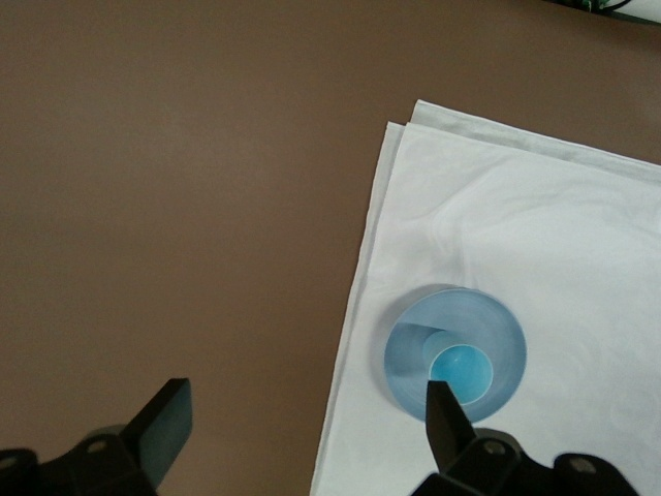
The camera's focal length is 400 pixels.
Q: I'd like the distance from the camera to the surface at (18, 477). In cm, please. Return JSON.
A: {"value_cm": 9.3}
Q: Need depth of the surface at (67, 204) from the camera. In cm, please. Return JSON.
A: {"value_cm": 51.8}
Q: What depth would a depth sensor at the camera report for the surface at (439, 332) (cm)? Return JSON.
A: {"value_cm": 55.1}
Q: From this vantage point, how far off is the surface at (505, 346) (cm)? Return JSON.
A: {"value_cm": 55.4}
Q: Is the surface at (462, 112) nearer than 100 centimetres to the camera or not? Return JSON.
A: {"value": true}
